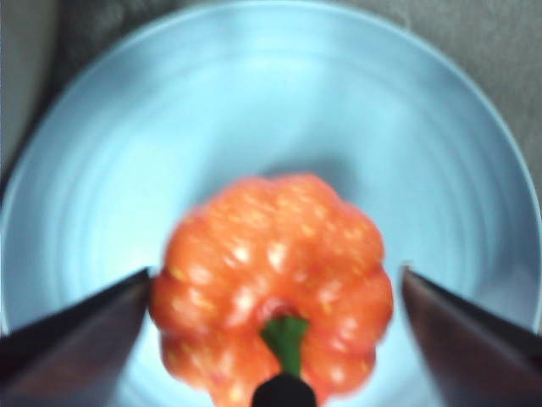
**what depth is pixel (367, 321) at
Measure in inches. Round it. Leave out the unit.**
4

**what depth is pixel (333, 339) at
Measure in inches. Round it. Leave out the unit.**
4

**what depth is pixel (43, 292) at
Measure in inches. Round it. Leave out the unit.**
6

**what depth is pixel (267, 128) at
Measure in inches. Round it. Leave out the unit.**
7

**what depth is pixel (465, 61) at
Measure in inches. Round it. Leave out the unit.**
7

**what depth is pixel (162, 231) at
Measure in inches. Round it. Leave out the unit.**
7

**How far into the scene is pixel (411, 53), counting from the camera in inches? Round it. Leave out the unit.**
6

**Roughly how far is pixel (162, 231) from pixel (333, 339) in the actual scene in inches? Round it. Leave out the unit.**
4

